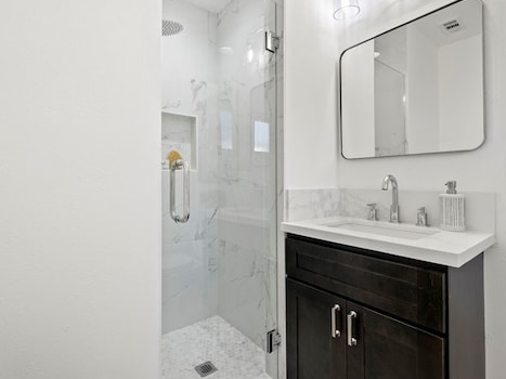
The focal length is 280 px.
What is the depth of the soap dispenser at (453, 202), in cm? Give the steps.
Edges: (452, 180), (453, 231)
Physical span ≈ 20.7 cm
Apparent span = sqrt((453 - 452)^2 + (231 - 180)^2) = 51 px
Distance = focal length * physical span / apparent span = 280 * 20.7 / 51 = 113.6 cm
